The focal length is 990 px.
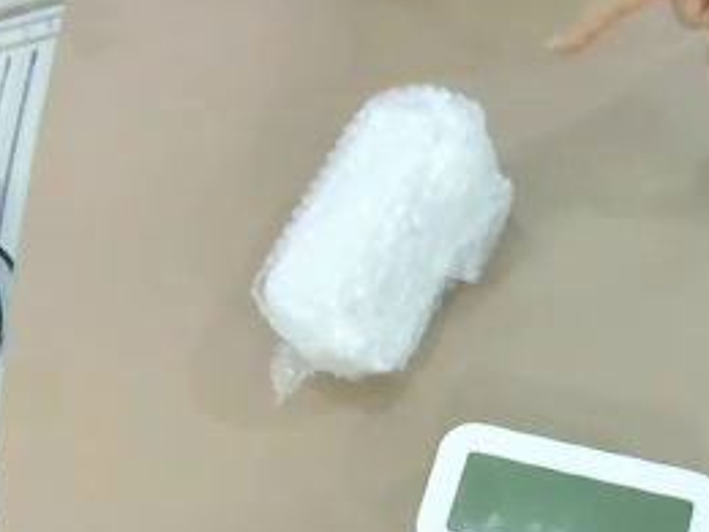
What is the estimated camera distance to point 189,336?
0.578 m

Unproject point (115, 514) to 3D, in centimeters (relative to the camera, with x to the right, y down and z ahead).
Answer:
(-13.5, 13.3, 52.9)

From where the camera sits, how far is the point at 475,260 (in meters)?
0.544

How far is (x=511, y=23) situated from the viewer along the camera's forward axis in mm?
658

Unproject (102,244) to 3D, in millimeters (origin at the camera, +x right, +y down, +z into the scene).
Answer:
(-164, -16, 630)

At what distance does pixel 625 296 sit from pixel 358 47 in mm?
265

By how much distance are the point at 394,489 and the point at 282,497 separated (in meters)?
0.060

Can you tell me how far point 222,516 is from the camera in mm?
514

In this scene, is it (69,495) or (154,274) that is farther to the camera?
(154,274)

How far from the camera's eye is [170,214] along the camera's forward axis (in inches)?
24.83

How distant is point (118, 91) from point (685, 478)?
18.94 inches

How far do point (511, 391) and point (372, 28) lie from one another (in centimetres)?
29.4

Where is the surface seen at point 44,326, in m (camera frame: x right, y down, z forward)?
(-0.196, 0.035, 0.606)

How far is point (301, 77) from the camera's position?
0.671 m

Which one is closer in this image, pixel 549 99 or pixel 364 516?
pixel 364 516

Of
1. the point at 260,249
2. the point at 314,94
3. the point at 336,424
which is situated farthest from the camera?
the point at 314,94

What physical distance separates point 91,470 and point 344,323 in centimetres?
18.4

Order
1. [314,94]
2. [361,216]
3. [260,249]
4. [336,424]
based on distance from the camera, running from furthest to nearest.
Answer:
[314,94]
[260,249]
[336,424]
[361,216]

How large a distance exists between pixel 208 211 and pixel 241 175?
32mm

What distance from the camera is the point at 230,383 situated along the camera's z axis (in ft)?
1.825

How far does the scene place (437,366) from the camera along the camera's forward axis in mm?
533

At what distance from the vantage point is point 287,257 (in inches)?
19.56

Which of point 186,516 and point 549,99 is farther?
point 549,99
